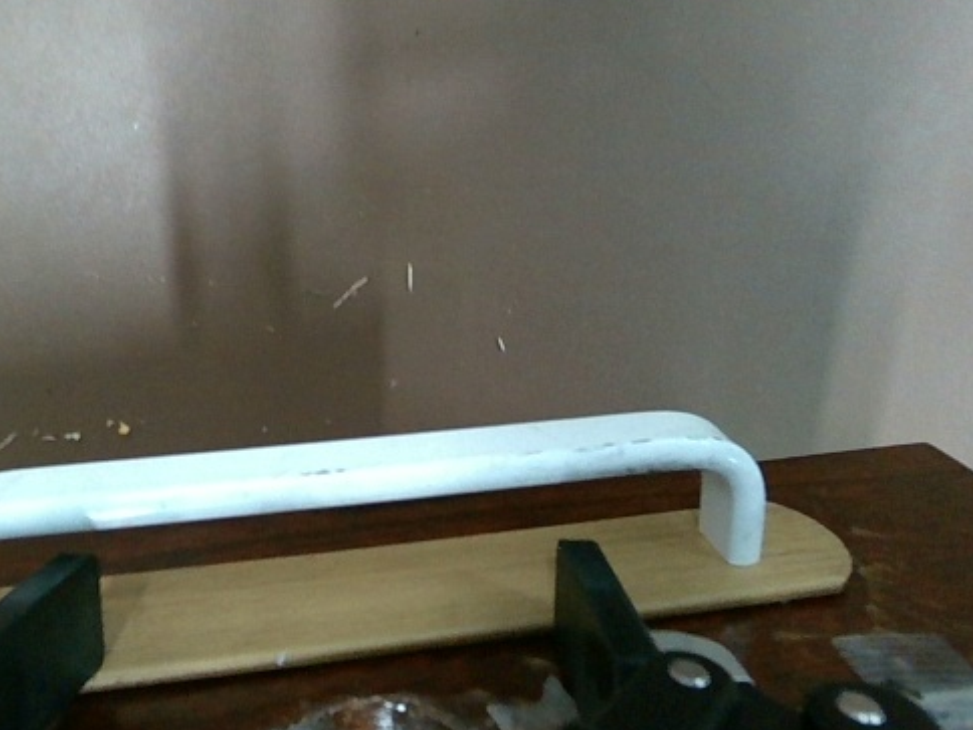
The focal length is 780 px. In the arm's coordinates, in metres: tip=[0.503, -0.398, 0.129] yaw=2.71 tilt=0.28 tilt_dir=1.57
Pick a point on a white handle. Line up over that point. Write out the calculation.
White handle: pixel (139, 491)
Where the gripper would land: (300, 314)
Error right in the image ≈ -0.037 m
Error up in the image ≈ 0.020 m (measured in the arm's xy plane; from this camera angle, the point appears below the landing spot)
Image right, in the arm's axes = (cos(yaw), sin(yaw)) = (cos(2.71), sin(2.71)) = (-0.908, 0.418)
Image up, in the arm's axes = (-sin(yaw), cos(yaw)) = (-0.418, -0.908)
Move = error right × image right + error up × image up = -0.037 × (-0.908, 0.418) + 0.020 × (-0.418, -0.908) = (0.025, -0.034) m
Target = tip + move = (0.503, -0.398) + (0.025, -0.034) = (0.528, -0.432) m
Length of the move = √(0.025² + (-0.034)²) = 0.042 m
Lined up already (within 0.02 m)? 0.042 ≥ 0.02, so no
